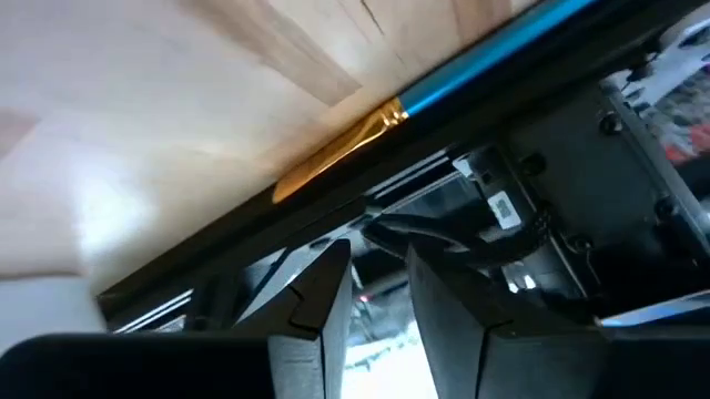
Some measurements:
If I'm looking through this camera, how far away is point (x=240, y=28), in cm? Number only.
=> 7.1
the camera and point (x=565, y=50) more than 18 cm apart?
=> Nope
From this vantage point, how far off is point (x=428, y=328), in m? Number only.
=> 0.088
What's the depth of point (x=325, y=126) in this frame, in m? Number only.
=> 0.126
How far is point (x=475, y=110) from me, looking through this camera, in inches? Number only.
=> 4.5
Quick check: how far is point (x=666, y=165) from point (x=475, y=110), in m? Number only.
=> 0.051
